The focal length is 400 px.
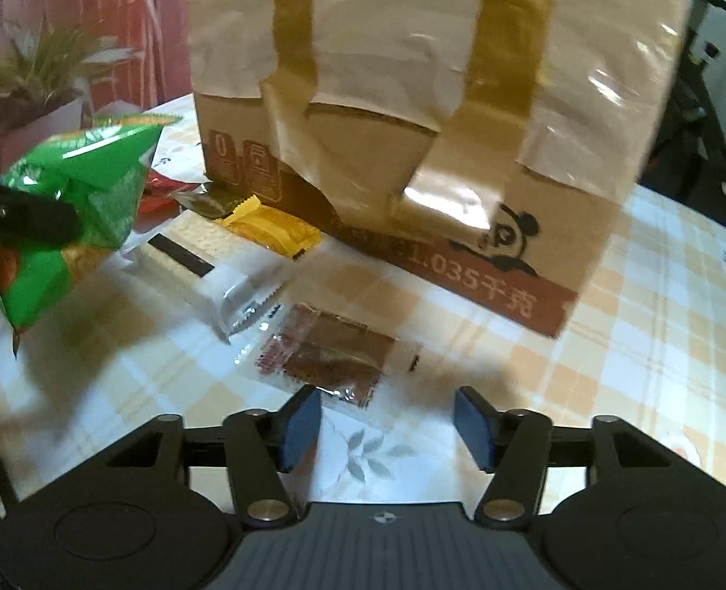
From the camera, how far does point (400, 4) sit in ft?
0.436

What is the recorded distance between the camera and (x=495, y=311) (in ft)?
0.668

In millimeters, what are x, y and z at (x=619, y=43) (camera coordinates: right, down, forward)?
(86, -87, 96)

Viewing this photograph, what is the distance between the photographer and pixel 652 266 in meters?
0.240

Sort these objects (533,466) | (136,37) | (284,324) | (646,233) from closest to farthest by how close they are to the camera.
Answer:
(533,466), (284,324), (646,233), (136,37)

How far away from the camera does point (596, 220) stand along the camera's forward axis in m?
0.141

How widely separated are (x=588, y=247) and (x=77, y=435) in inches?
9.77

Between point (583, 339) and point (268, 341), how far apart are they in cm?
16.4

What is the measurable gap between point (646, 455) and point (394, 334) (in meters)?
0.140

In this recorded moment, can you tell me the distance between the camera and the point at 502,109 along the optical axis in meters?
0.137

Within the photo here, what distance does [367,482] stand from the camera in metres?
0.143

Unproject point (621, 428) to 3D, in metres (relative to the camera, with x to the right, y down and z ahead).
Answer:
(0.059, 0.031, 0.075)

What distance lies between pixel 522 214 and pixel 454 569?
0.149 metres

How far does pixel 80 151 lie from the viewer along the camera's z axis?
13.4 centimetres

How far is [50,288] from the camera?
14.0cm

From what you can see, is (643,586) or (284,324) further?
(284,324)

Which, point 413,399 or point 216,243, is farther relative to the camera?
point 216,243
